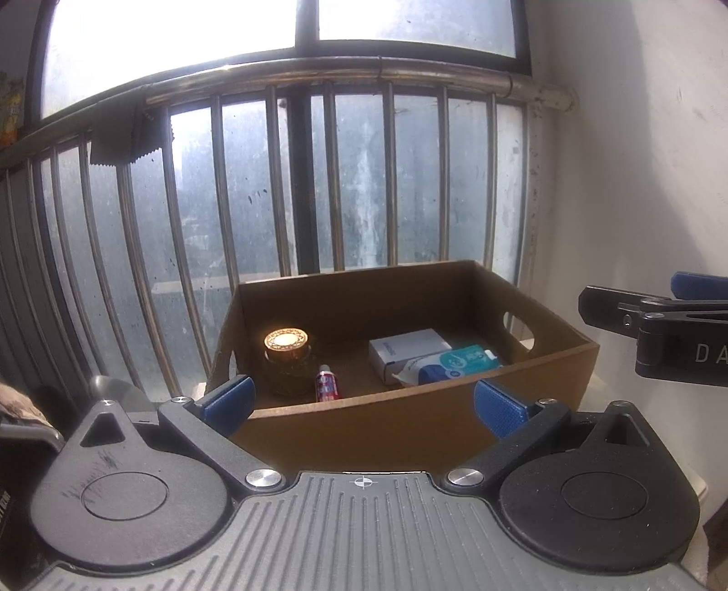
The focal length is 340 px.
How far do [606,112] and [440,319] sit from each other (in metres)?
0.600

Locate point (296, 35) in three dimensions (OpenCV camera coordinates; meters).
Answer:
(-0.154, -0.588, 0.579)

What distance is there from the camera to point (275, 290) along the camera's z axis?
0.457 m

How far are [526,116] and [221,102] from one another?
2.234 ft

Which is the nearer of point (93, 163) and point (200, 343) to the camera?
point (93, 163)

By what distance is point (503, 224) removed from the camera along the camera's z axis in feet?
2.737

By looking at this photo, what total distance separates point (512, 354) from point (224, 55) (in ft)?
2.750

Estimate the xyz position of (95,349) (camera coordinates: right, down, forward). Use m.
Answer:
(-0.743, 0.138, 0.712)

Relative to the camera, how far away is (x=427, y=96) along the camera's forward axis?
619 millimetres

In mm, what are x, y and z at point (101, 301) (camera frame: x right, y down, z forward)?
(-678, 6, 679)

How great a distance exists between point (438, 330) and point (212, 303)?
51.0 cm

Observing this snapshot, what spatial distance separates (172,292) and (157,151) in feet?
1.077

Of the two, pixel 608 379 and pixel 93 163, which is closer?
pixel 93 163

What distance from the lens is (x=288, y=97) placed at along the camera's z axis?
1.982 ft

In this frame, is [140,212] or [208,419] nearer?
[208,419]

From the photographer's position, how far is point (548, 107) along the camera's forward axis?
2.073ft

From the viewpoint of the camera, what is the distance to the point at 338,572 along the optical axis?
0.038 meters

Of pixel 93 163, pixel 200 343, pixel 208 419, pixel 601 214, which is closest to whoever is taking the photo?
pixel 208 419

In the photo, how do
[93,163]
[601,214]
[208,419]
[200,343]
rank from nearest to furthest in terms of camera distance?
[208,419] < [93,163] < [601,214] < [200,343]

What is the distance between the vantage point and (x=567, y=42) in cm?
54.4

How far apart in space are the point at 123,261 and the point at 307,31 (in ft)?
2.227

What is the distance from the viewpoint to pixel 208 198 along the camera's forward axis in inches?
25.22

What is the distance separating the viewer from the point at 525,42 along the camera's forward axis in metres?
0.619
